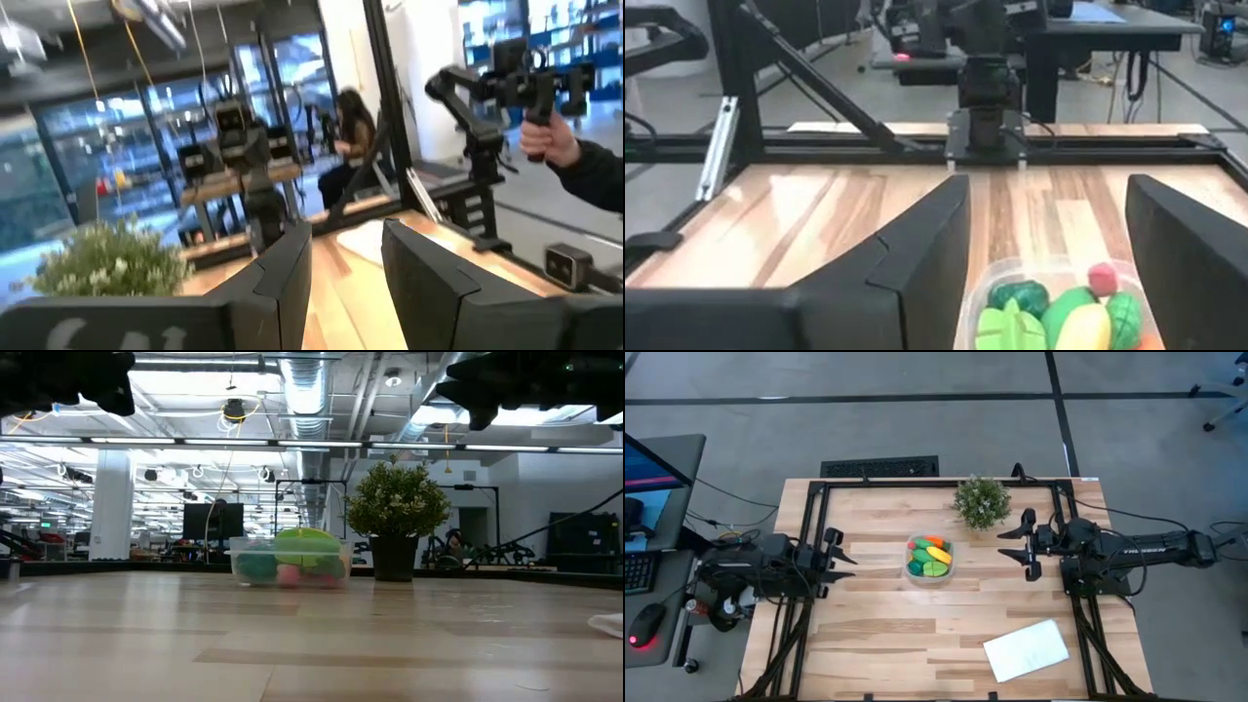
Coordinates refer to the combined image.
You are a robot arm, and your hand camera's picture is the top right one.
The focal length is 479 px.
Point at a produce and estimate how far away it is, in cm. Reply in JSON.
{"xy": [1065, 328], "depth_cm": 33.0}
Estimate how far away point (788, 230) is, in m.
0.556
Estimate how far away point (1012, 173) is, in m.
0.706
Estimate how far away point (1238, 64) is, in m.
4.746
